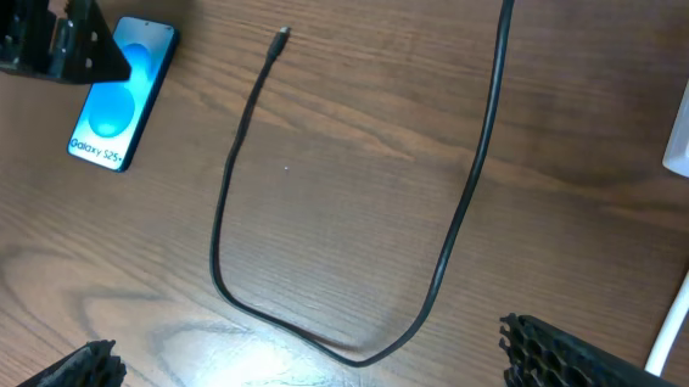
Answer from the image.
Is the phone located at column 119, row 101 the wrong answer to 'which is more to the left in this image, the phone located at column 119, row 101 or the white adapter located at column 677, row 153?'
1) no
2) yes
1

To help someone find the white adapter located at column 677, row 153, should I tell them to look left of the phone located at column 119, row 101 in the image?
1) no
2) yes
1

